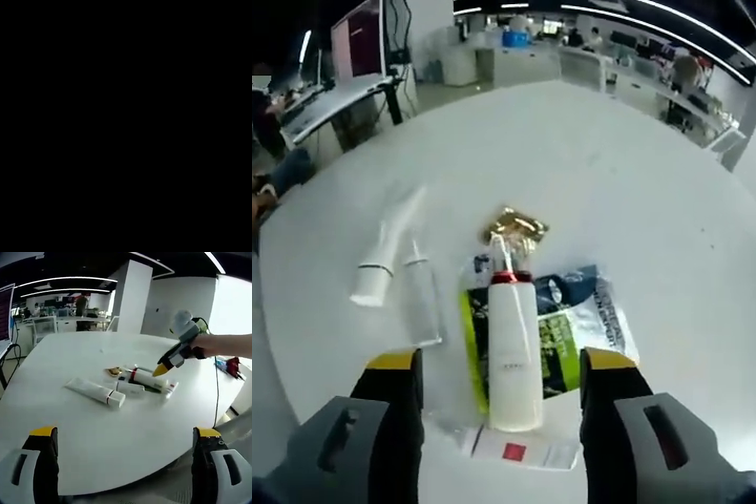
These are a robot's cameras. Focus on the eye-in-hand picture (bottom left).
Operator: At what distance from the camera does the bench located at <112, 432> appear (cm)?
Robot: 23.3 centimetres
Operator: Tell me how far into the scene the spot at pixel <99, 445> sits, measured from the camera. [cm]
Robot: 20.0 centimetres
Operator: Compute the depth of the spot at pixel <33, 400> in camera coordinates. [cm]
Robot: 24.9 centimetres
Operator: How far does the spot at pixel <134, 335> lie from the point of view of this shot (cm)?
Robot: 119.6 centimetres
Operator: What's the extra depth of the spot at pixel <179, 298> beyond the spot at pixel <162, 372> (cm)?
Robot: 198.0 centimetres
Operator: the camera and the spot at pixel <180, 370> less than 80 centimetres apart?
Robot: yes
